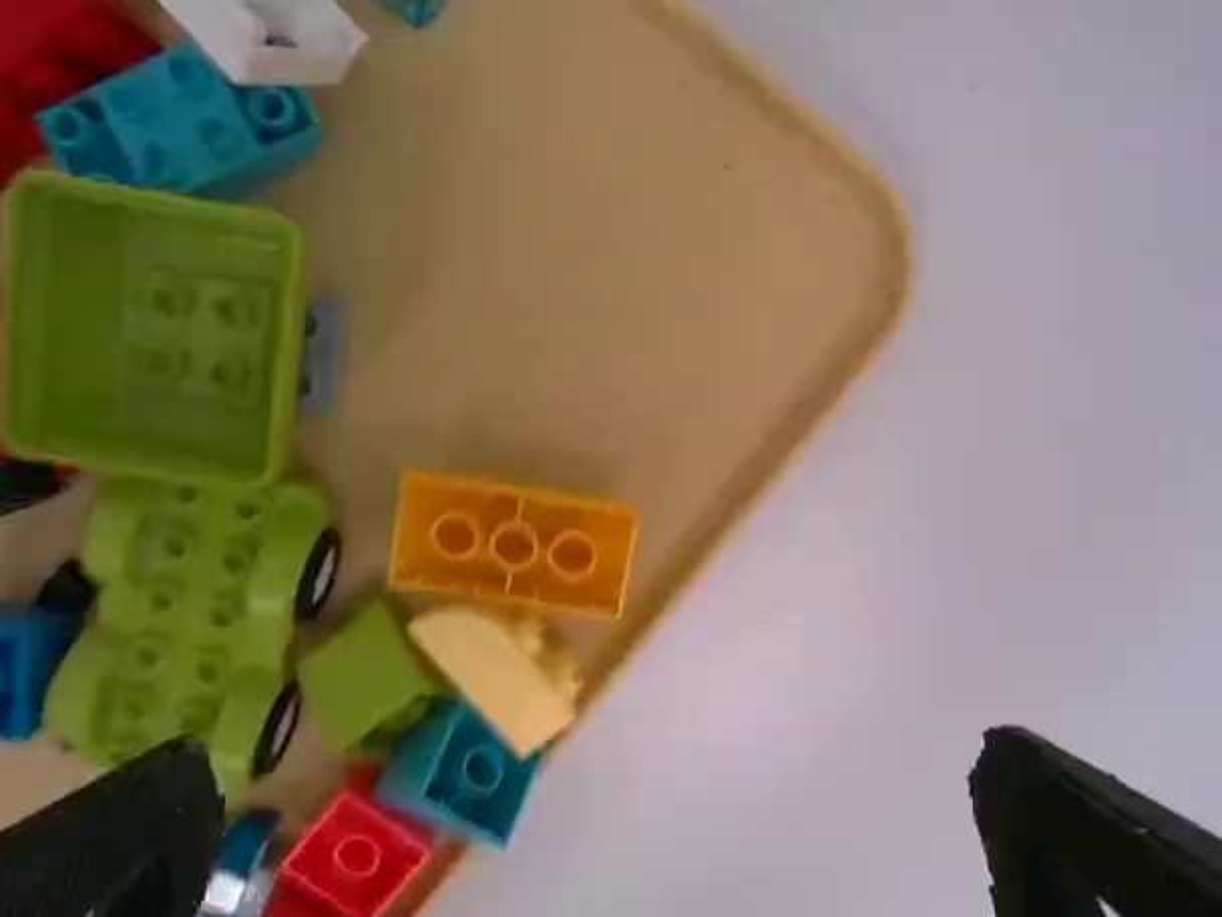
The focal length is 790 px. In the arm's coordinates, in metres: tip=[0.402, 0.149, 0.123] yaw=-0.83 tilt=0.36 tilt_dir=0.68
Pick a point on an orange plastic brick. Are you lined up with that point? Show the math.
Orange plastic brick: at (515, 545)
Where the gripper would land: (588, 572)
Error right in the image ≈ -0.019 m
Error up in the image ≈ 0.008 m
Image right, in the arm's axes = (cos(yaw), sin(yaw)) = (cos(-0.83), sin(-0.83)) = (0.675, -0.738)
Image up, in the arm's axes = (-sin(yaw), cos(yaw)) = (0.738, 0.675)
Move = error right * image right + error up * image up = -0.019 * (0.675, -0.738) + 0.008 * (0.738, 0.675) = (-0.007, 0.019) m
New position = tip + move = (0.402, 0.149) + (-0.007, 0.019) = (0.395, 0.168) m
Length of the move = sqrt((-0.007)^2 + 0.019^2) = 0.02025 m
Lined up (within 0.02 m)? 0.02025 >= 0.02, so no
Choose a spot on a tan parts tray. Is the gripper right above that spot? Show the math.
Tan parts tray: at (740, 119)
Where the gripper would land: (588, 572)
Error right in the image ≈ 0.045 m
Error up in the image ≈ 0.127 m
Image right, in the arm's axes = (cos(yaw), sin(yaw)) = (cos(-0.83), sin(-0.83)) = (0.675, -0.738)
Image up, in the arm's axes = (-sin(yaw), cos(yaw)) = (0.738, 0.675)
Move = error right * image right + error up * image up = 0.045 * (0.675, -0.738) + 0.127 * (0.738, 0.675) = (0.124, 0.053) m
New position = tip + move = (0.402, 0.149) + (0.124, 0.053) = (0.526, 0.202) m
Length of the move = sqrt(0.124^2 + 0.053^2) = 0.135 m
Lined up (within 0.02 m)? 0.135 >= 0.02, so no
